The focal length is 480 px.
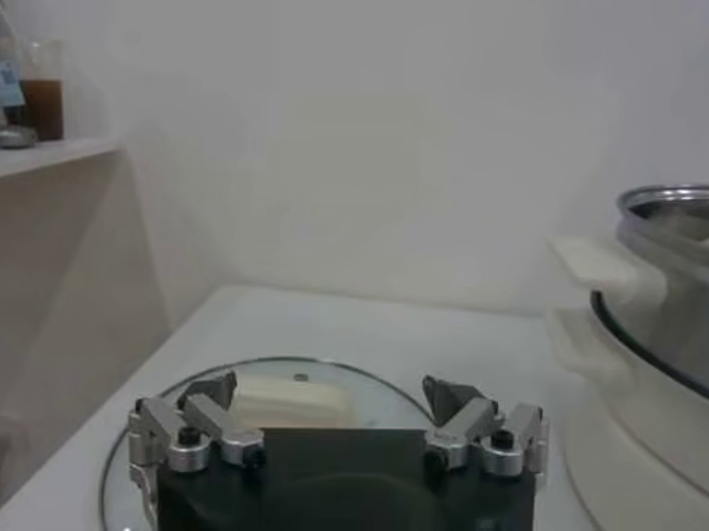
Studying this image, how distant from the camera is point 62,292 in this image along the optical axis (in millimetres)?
779

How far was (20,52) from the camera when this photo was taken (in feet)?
1.876

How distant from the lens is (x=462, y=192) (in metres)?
0.633

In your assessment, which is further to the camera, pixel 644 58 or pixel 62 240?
pixel 62 240

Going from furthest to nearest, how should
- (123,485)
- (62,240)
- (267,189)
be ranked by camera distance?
(62,240), (267,189), (123,485)

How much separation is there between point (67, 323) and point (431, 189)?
66.3 cm

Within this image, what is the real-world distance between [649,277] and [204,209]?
1.875 feet

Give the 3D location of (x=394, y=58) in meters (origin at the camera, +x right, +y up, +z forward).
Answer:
(0.049, 0.256, 0.592)

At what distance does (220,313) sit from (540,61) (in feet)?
1.651

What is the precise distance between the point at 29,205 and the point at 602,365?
82.2cm

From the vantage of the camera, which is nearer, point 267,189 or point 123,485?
point 123,485

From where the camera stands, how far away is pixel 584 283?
29.6 cm

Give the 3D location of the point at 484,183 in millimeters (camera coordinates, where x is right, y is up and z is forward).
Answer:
(165, 105, 625)

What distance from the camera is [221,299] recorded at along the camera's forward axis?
66.9 centimetres

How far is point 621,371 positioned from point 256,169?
507 millimetres

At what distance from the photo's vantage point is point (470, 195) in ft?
2.074

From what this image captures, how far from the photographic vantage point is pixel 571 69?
57.0 cm

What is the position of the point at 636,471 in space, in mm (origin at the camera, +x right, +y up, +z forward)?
(180, -132, 318)

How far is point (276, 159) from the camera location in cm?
65.3

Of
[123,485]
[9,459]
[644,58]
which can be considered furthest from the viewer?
[9,459]

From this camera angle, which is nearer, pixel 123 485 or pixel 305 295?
pixel 123 485

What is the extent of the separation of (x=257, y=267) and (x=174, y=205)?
0.158m

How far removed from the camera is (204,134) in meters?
0.655
